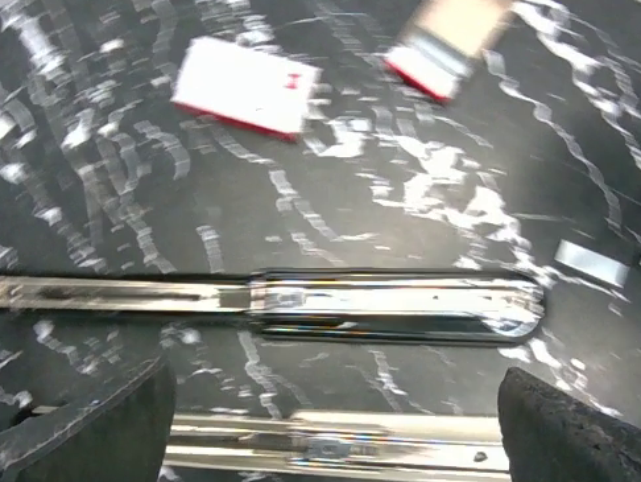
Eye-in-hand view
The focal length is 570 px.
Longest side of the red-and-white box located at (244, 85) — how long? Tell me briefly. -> 7 cm or so.
